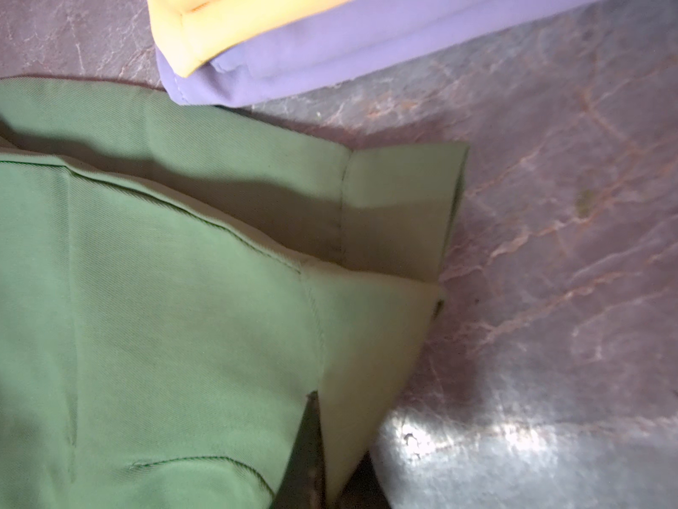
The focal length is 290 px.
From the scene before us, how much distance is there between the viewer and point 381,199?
102mm

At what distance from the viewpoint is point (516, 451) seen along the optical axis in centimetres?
10.3

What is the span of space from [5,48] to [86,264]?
0.181 metres

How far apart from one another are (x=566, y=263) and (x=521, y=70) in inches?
2.40

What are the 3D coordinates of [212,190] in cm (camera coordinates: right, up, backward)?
(-5.4, 2.5, -11.7)

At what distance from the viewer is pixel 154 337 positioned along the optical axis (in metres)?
0.111

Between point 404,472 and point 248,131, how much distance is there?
142mm

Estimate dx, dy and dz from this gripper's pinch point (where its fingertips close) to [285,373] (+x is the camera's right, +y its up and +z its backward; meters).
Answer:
(-0.015, 0.008, -0.010)

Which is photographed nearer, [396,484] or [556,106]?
[556,106]

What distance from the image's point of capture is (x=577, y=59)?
9.3cm

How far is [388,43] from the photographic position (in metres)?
0.095

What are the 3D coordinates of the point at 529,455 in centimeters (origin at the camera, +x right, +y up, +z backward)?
(6.5, -6.4, -10.3)

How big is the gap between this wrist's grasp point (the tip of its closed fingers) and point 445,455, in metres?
0.051

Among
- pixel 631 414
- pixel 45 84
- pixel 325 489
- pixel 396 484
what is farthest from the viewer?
pixel 45 84

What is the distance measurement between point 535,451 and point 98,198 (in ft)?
0.628

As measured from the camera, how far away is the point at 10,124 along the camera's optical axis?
0.531ft

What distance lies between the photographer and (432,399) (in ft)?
0.362

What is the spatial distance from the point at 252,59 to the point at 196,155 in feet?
0.150

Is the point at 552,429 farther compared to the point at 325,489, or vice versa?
the point at 552,429

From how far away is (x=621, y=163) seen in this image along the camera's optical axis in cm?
9.1

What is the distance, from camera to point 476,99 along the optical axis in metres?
0.101

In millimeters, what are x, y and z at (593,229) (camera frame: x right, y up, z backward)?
(80, 7, -94)

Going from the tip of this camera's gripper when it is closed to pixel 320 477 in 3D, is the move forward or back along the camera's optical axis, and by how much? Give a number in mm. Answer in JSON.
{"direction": "back", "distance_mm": 31}

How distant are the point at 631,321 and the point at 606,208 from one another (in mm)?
33

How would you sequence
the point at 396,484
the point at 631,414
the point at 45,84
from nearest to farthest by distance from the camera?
the point at 631,414
the point at 396,484
the point at 45,84

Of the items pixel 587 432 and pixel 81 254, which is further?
pixel 81 254

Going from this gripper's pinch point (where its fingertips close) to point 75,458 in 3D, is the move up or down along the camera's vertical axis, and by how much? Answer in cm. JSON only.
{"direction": "down", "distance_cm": 3.4}
